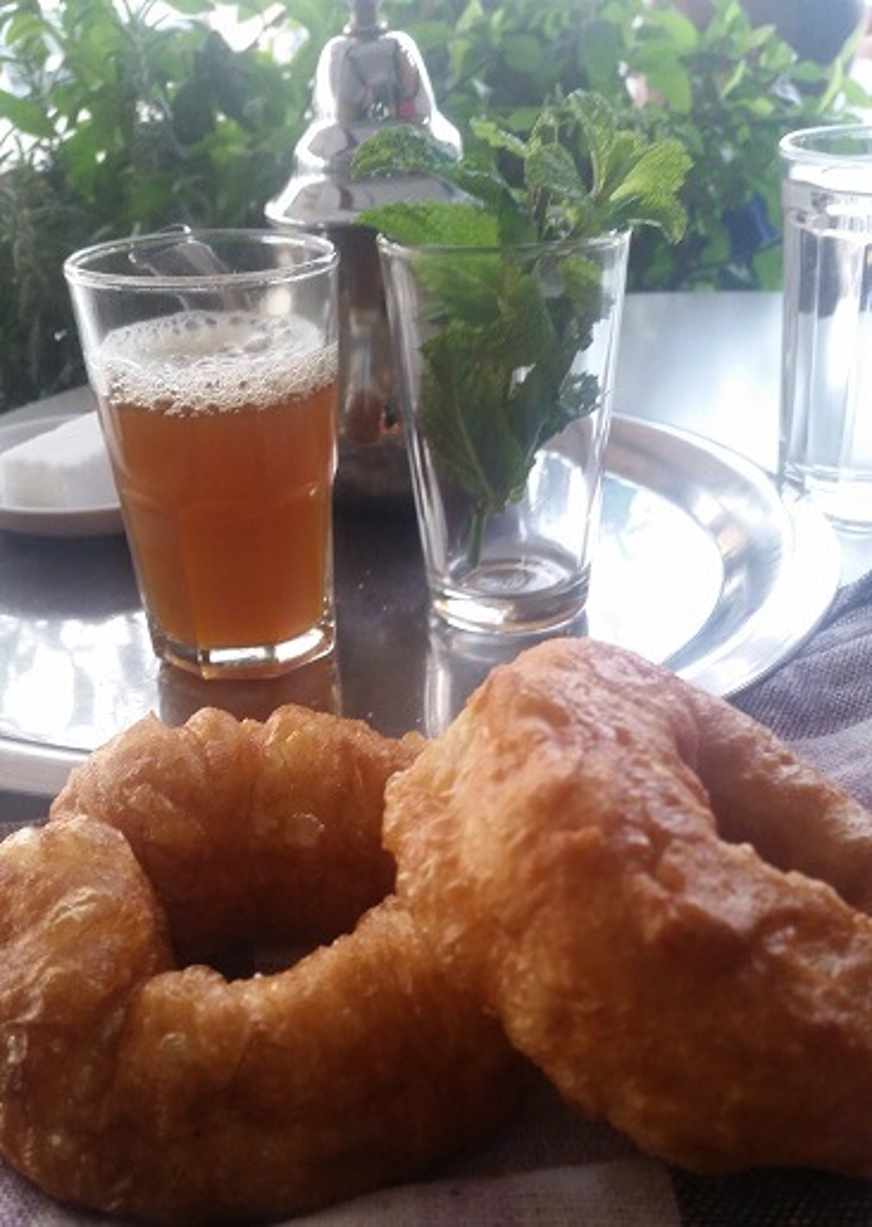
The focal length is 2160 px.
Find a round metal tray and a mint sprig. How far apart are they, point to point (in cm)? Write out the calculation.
Round metal tray: at (706, 561), depth ~ 52.3 cm
Mint sprig: at (511, 287), depth ~ 44.0 cm
Gap in the image plane ~ 7.4 cm
Depth gap = 52.3 - 44.0 = 8.3 cm
Straight-line distance = sqrt(gap in the image plane**2 + depth gap**2) = sqrt(7.4**2 + 8.3**2) = 11.1 cm
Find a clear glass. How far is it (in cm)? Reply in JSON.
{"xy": [218, 437], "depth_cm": 45.8}
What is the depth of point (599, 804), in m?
0.333
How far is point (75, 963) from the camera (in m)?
0.350
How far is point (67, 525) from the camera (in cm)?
52.3
